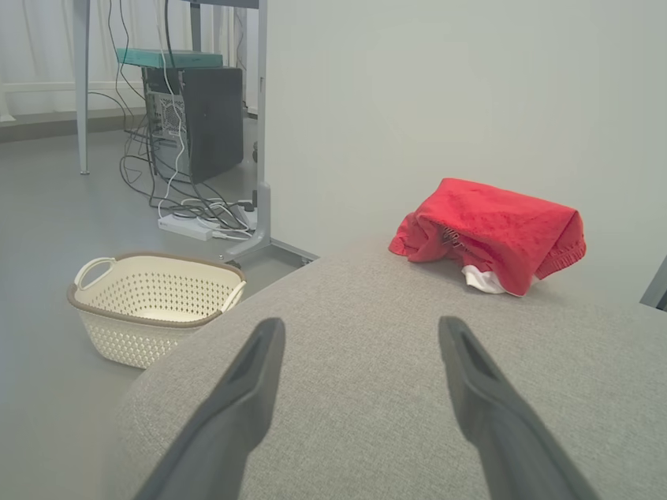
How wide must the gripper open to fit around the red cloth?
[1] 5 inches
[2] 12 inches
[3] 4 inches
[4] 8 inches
[3]
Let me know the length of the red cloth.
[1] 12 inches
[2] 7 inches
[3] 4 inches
[2]
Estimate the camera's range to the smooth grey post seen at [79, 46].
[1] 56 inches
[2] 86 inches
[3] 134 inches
[1]
